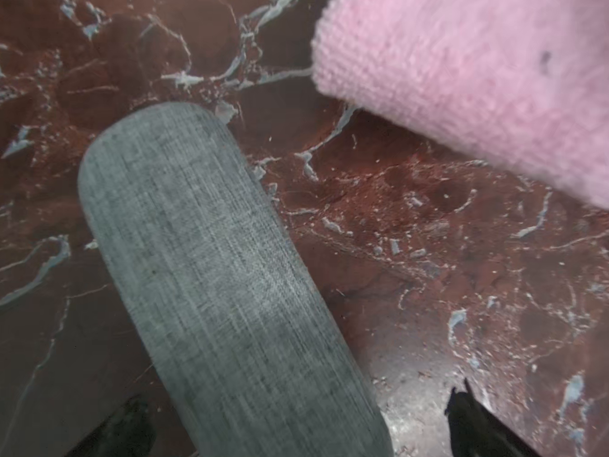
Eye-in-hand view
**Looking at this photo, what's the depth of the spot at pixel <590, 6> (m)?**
approx. 0.069 metres

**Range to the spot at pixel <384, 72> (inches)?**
approx. 3.5 inches

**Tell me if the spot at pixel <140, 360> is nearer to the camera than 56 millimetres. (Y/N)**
N

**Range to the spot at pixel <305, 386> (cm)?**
approx. 10.1 centimetres

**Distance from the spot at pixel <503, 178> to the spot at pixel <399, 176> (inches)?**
approx. 2.2 inches

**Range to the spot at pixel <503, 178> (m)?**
approx. 0.158 metres

